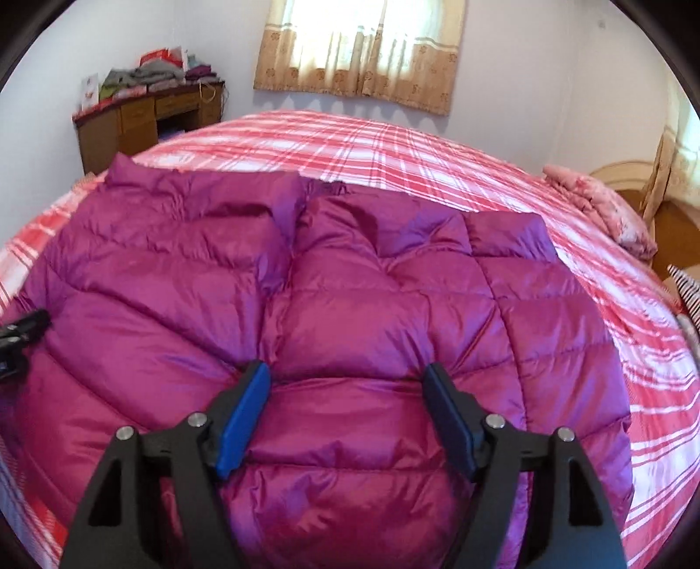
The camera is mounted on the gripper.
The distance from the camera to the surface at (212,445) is 2.4 in.
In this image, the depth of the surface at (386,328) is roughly 4.4 in.
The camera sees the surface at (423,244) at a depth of 6.8 in.
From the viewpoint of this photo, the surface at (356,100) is 63.9 in away.
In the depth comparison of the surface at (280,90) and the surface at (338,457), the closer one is the surface at (338,457).
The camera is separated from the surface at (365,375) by 4.1 in.
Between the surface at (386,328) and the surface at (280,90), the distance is 90.6 in.
